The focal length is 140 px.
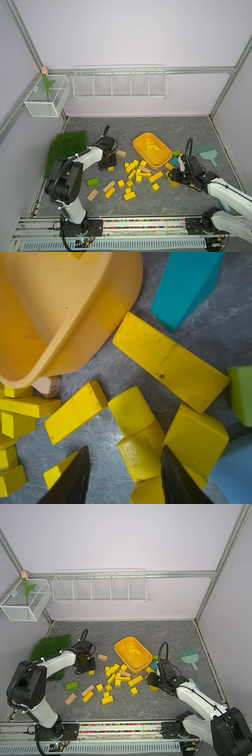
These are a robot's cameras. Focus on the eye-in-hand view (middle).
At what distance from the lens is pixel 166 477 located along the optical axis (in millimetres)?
87

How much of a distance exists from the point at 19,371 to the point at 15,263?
18.1cm

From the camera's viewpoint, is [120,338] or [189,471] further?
[120,338]

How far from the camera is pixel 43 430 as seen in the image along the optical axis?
0.203 meters

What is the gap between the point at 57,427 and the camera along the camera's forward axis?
0.166 meters

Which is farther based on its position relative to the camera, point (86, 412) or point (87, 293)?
point (86, 412)

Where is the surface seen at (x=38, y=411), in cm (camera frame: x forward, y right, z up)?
(15.7, -9.8, -3.5)

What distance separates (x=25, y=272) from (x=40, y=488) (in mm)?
295

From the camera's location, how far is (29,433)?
0.717ft

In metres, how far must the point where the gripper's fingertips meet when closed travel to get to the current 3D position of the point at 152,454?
0.021

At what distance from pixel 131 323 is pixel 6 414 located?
0.201 metres

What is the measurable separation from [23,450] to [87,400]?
17.6 cm

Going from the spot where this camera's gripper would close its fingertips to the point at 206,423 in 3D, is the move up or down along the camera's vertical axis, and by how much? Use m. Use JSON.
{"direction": "up", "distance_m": 0.022}

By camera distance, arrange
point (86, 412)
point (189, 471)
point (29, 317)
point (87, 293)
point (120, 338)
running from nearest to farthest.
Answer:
point (87, 293), point (189, 471), point (120, 338), point (86, 412), point (29, 317)

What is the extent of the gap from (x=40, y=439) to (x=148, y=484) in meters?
0.176

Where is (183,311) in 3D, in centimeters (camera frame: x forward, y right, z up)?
(10.2, 4.1, 4.5)

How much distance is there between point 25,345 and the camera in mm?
156

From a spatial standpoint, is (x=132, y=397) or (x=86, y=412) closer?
(x=132, y=397)

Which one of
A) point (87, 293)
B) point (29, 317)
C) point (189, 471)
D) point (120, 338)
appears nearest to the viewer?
point (87, 293)

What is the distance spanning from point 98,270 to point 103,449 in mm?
152

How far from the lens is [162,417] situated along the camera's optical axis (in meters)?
0.127

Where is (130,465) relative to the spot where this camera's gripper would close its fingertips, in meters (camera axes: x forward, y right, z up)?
(0.013, 0.004, -0.013)

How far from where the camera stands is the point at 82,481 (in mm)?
85

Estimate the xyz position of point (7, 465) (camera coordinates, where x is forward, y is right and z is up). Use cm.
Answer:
(22.5, -19.0, -12.9)

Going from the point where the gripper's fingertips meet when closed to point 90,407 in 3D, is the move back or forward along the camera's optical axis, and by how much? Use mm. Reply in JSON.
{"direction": "forward", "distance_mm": 46}

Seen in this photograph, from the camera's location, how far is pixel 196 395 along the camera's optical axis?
0.100 m

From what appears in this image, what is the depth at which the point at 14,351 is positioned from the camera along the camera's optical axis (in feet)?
0.467
